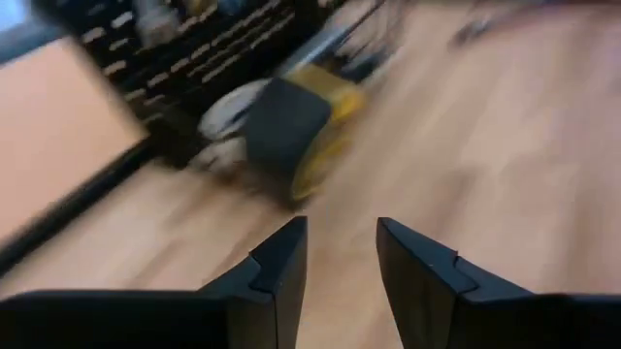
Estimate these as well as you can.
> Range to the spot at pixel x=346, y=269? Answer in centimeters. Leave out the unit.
24
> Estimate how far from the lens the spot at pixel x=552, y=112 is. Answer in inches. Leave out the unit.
12
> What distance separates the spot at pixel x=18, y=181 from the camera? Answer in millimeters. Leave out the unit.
349
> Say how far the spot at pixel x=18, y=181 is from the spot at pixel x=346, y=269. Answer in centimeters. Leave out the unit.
38
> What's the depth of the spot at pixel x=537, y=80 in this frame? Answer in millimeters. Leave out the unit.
334
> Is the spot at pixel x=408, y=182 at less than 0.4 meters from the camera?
Yes
